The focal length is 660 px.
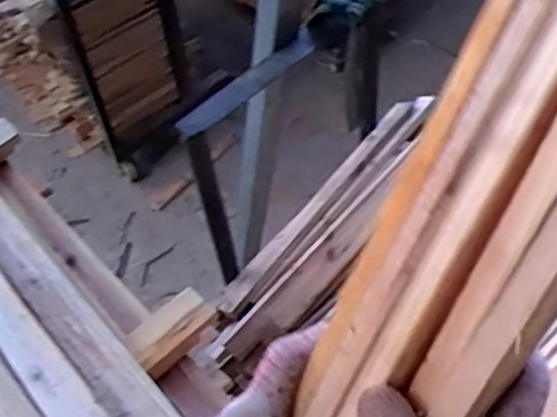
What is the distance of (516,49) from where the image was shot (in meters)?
0.266

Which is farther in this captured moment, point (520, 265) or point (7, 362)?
point (7, 362)

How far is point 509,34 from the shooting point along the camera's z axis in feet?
0.882

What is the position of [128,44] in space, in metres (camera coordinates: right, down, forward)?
(-0.468, -0.514, 2.080)

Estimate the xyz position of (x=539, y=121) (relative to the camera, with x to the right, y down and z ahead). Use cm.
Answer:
(10.2, -3.4, 25.9)

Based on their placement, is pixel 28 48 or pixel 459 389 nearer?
pixel 459 389

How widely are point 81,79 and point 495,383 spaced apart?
1937 millimetres

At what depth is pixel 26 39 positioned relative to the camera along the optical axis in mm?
2023

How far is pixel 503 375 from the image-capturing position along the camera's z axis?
29.9 centimetres

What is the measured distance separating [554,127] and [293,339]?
0.175 meters

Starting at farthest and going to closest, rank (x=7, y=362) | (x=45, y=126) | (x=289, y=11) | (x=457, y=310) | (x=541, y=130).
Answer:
(x=45, y=126) → (x=289, y=11) → (x=7, y=362) → (x=457, y=310) → (x=541, y=130)

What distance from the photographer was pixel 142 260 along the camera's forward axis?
2270mm

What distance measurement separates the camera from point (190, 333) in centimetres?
61.9

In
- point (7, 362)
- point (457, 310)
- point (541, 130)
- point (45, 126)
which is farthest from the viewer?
point (45, 126)

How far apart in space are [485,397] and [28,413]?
0.399 m

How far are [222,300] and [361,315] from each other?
71.8cm

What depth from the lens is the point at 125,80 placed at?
7.130ft

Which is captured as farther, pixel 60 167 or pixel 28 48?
pixel 60 167

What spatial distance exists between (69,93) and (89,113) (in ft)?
0.331

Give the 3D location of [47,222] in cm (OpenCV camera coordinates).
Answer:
(-26.1, 1.6, 75.0)

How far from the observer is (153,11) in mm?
2094

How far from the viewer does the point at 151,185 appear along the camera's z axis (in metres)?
2.400
